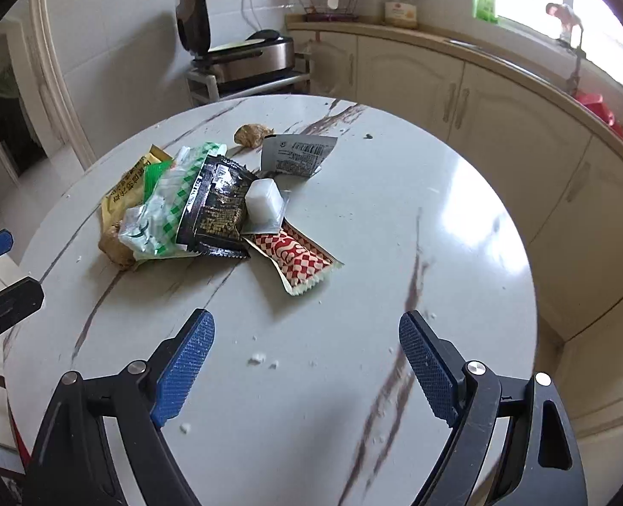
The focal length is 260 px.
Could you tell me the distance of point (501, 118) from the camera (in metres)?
0.544

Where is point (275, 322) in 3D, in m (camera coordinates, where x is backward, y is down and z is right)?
(-0.149, 0.041, -0.021)

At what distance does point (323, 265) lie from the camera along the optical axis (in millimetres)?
167

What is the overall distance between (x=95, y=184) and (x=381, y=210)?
35.5cm

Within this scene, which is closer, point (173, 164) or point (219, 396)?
point (219, 396)

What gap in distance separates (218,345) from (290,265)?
0.217ft

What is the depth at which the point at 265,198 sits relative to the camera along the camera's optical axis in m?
0.176

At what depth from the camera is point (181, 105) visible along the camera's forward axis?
0.911 m

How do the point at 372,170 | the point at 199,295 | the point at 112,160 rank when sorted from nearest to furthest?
the point at 199,295, the point at 372,170, the point at 112,160

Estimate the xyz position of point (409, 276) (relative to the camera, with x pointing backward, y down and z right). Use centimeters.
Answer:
(-16.5, 1.6, 6.4)

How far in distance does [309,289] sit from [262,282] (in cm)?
3.1

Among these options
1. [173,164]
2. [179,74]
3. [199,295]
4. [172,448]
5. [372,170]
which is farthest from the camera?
[179,74]

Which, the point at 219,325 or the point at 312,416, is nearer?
the point at 312,416

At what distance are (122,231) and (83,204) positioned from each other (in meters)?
0.185

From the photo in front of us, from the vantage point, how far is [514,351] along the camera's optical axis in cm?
12.5

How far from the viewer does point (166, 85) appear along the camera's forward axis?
2.634 feet

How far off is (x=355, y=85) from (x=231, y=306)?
1.020m

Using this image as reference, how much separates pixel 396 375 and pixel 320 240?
103 millimetres

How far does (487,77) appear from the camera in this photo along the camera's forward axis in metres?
0.500

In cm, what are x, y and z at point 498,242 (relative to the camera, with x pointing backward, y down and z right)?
(-17.9, -0.7, 15.6)

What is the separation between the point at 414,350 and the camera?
3.83 inches

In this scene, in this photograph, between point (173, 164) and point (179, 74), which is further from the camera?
point (179, 74)

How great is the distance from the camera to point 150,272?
0.563ft
